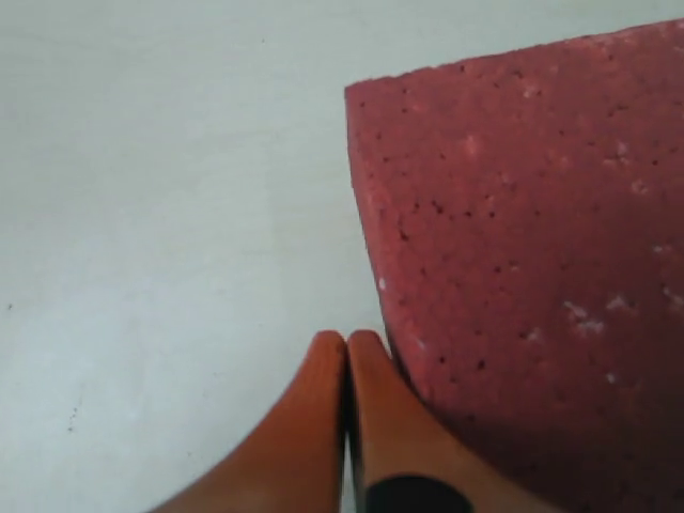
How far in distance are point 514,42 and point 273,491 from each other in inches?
6.78

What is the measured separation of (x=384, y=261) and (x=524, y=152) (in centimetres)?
3.5

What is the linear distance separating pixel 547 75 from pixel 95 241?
0.140 meters

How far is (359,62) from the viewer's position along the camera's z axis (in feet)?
0.606

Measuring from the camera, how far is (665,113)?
10.5cm

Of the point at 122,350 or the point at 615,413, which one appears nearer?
the point at 615,413

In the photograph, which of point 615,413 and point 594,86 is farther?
point 594,86

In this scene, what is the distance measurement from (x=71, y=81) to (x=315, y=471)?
0.559 feet

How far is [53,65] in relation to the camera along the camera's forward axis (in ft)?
0.613

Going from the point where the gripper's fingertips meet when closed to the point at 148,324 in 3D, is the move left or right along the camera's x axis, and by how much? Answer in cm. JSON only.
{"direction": "left", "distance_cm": 6.0}

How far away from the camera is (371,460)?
0.226 ft

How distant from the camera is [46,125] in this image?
0.181 meters

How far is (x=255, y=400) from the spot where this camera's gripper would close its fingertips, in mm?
47

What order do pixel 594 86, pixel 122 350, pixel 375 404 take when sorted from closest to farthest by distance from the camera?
pixel 375 404, pixel 594 86, pixel 122 350

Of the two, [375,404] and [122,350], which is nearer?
[375,404]

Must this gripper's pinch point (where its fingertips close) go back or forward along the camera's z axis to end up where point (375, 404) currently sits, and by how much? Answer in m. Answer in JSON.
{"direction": "back", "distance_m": 0.035}

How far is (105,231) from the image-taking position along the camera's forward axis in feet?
0.560

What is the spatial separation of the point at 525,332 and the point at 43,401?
13.9 centimetres

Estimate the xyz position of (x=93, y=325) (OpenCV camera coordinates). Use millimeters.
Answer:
(-75, 28, 162)

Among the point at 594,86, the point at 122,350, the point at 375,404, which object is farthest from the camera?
the point at 122,350

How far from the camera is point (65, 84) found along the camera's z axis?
18.5cm

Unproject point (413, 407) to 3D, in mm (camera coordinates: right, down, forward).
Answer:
(12, 28, 83)

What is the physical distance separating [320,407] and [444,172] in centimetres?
5.1

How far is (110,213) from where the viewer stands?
0.172 metres

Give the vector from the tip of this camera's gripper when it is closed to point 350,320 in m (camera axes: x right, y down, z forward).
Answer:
(0.001, -0.005, 0.041)

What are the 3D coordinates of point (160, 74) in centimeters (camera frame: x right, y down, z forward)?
(-6.2, -5.5, 18.5)

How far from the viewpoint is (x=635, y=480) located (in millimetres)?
86
